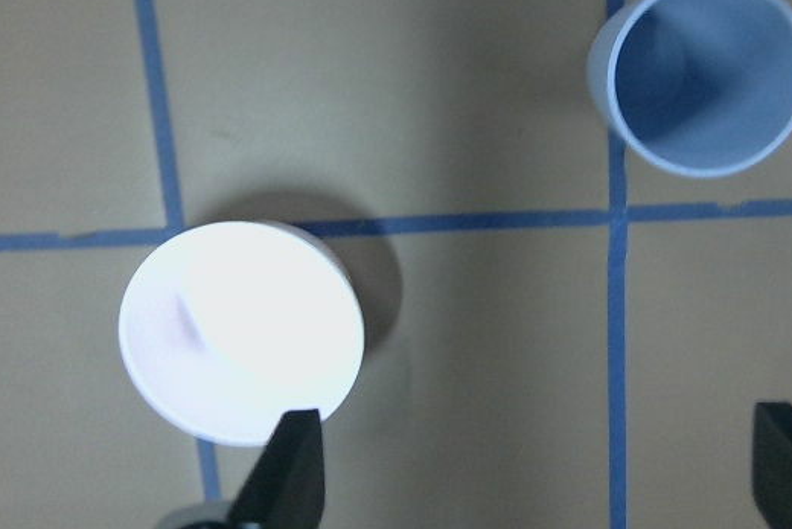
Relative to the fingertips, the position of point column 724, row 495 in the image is lower.
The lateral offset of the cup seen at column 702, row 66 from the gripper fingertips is 10.0 cm right.
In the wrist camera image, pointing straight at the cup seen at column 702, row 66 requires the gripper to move up.
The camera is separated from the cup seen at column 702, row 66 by 35.3 cm.
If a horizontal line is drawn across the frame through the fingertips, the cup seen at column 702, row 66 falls above it.
